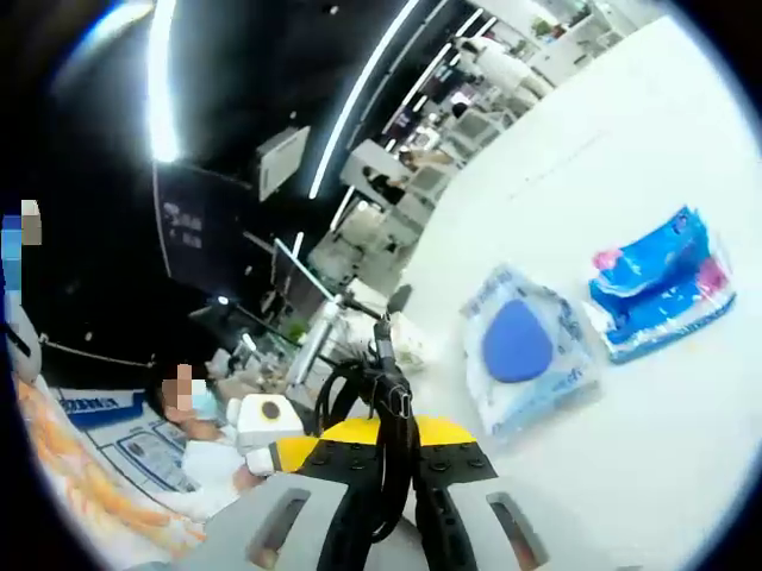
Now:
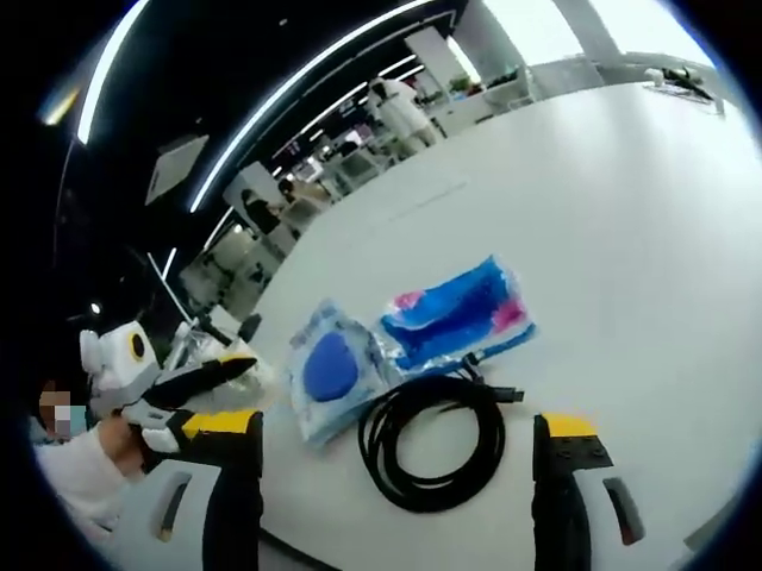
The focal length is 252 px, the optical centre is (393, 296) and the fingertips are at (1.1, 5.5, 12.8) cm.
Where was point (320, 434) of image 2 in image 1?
[508, 424]
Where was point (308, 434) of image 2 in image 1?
[492, 423]
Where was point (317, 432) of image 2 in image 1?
[503, 420]
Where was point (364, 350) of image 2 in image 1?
[559, 321]
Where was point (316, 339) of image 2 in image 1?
[494, 308]
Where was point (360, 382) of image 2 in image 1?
[558, 361]
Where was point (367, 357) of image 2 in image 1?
[564, 330]
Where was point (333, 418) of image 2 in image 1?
[524, 404]
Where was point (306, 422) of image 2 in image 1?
[488, 408]
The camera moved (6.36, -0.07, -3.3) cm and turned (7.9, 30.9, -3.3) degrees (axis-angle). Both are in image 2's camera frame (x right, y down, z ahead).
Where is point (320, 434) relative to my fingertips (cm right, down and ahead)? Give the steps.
Same point in image 1: (508, 424)
Lens distortion: too large to triangulate
Depth by eye ≈ 21.8 cm
Right of the camera ≈ -7.3 cm
Down from the camera ≈ 13.9 cm
Offset = (right, down, depth) − fingertips = (-7.3, 13.9, 21.8) − (1.1, 5.5, 12.8) = (-8.4, 8.4, 9.0) cm
Between the fingers? no
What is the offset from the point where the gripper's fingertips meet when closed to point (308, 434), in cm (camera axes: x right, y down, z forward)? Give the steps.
Same point in image 1: (492, 423)
Lens distortion: too large to triangulate
Depth by eye ≈ 22.1 cm
Right of the camera ≈ -8.7 cm
Down from the camera ≈ 14.3 cm
Offset = (right, down, depth) − fingertips = (-8.7, 14.3, 22.1) − (1.1, 5.5, 12.8) = (-9.8, 8.8, 9.3) cm
Between the fingers? no
